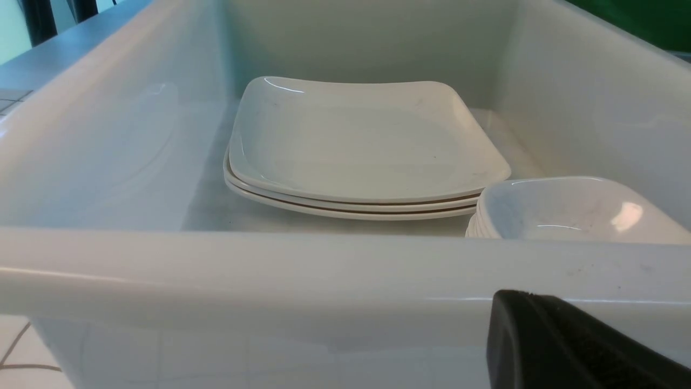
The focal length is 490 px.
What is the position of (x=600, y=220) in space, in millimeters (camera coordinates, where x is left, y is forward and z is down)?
(-180, 350, 14)

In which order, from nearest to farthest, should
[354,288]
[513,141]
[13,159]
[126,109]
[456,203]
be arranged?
[354,288]
[13,159]
[126,109]
[456,203]
[513,141]

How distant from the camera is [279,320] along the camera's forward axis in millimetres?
135

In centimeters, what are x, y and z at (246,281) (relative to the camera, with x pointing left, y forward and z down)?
(2.8, 13.5, 2.2)

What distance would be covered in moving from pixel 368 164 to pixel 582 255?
1.026ft

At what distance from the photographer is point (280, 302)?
133 millimetres

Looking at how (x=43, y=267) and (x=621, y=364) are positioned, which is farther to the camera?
(x=43, y=267)

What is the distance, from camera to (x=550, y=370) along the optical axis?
0.280ft

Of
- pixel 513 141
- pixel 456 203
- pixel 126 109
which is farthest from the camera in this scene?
pixel 513 141

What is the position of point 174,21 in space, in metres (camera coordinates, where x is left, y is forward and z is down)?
(0.134, 0.380, -0.139)

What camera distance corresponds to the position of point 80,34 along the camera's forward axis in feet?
2.367

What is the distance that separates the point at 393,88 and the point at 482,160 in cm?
17.5

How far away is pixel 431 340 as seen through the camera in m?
0.136

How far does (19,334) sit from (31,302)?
0.554ft

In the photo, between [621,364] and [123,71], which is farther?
[123,71]

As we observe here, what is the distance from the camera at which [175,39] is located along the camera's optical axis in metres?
0.381

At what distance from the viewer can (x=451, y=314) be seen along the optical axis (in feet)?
0.432

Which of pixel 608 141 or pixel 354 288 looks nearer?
pixel 354 288

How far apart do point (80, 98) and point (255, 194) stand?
15.9cm

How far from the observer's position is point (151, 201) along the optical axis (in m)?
0.314

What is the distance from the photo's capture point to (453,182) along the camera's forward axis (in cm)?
43.0

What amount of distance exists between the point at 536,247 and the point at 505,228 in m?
0.197
